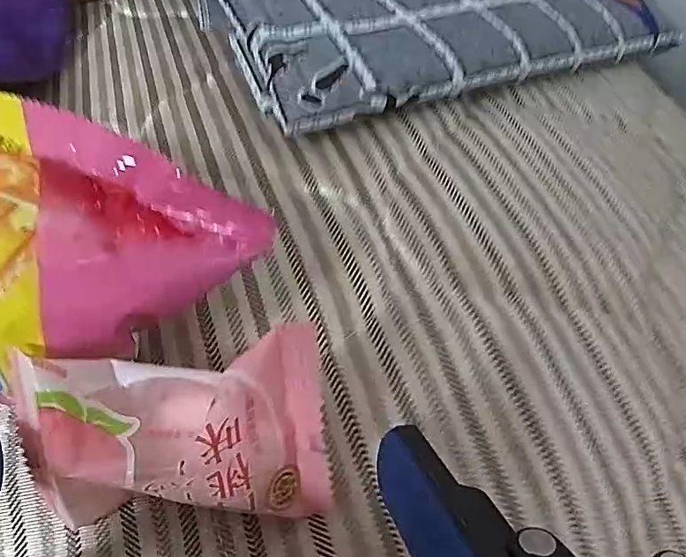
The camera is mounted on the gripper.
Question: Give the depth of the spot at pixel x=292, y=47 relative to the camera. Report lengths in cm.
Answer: 19.0

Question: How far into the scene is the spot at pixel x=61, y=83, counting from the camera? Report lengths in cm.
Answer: 23.5

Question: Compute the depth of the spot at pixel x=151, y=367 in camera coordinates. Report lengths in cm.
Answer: 10.7

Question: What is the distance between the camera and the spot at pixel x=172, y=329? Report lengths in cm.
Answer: 15.5

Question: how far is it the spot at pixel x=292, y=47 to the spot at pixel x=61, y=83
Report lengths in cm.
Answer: 13.0

